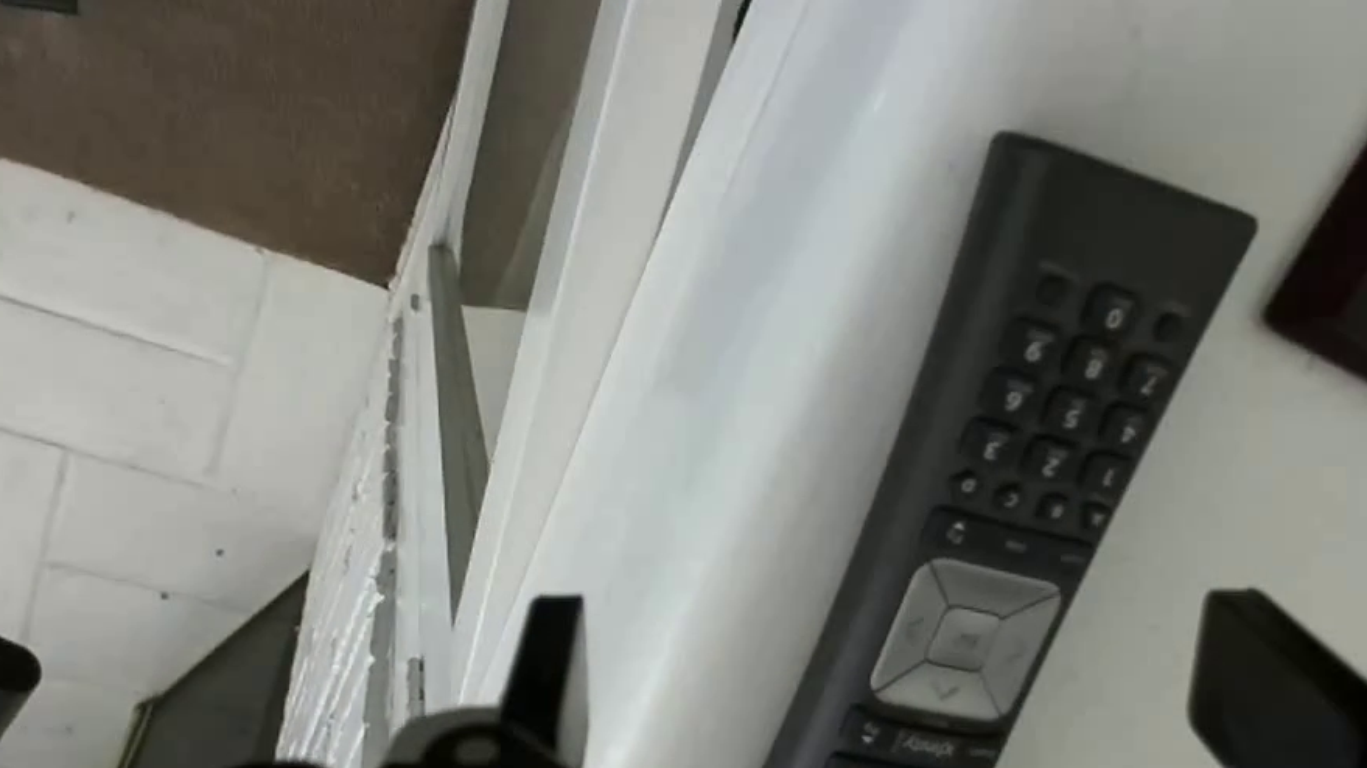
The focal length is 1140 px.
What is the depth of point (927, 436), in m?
0.216
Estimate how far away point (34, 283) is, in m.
1.338
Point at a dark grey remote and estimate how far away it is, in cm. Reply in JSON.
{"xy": [1100, 255], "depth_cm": 20.4}
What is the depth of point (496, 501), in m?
0.406
